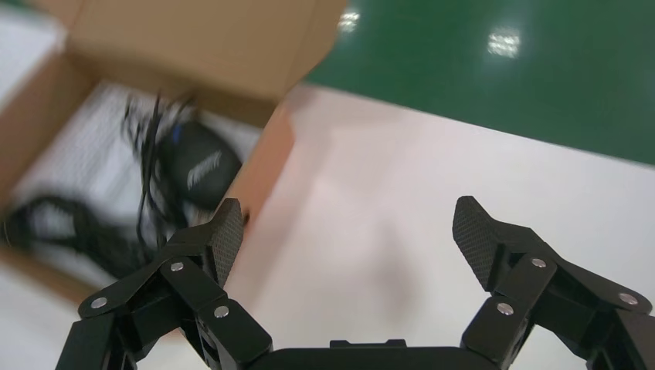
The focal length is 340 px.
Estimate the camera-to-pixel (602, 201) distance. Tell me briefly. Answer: In this image, the depth of pixel (602, 201) is roughly 30.0 cm.
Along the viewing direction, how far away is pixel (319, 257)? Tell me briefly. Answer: The z-distance from the camera to pixel (319, 257) is 32.1 cm.
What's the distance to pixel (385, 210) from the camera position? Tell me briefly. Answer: Seen from the camera, pixel (385, 210) lies at a depth of 32.4 cm.
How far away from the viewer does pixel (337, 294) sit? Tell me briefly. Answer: Relative to the camera, pixel (337, 294) sits at a depth of 30.7 cm.
